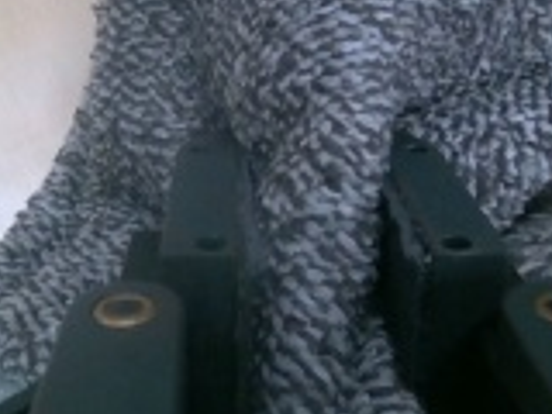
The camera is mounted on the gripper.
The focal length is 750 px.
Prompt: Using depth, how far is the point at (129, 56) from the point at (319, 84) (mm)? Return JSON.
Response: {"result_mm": 28}

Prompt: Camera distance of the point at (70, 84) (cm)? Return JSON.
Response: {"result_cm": 13}

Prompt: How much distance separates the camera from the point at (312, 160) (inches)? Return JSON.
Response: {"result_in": 3}

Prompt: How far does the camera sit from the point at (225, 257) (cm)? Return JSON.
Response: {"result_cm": 7}

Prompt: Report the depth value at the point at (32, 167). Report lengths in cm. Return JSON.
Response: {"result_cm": 13}

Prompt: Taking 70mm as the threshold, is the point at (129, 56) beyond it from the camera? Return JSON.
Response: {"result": true}

